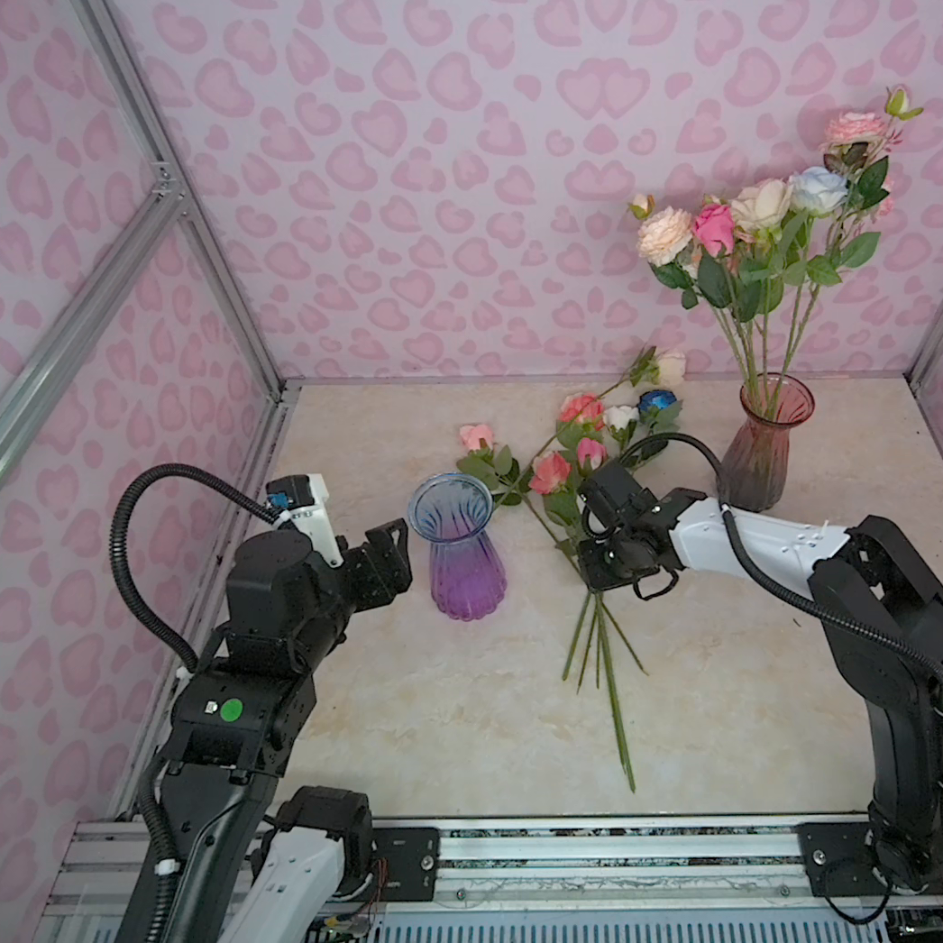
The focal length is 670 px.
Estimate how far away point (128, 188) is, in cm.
88.3
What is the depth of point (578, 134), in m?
0.936
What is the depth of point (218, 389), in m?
1.102
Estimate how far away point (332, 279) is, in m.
1.107
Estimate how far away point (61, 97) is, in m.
0.767
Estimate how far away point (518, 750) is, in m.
0.831
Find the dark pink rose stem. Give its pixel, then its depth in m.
(714, 229), 0.774 m
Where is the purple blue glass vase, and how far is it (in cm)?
(451, 510), 85.0 cm
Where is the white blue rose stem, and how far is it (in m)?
(823, 193), 0.799 m
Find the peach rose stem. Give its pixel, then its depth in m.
(664, 234), 0.789 m
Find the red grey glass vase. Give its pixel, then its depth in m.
(753, 463), 0.986 m
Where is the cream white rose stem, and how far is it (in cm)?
(760, 206), 79.5 cm
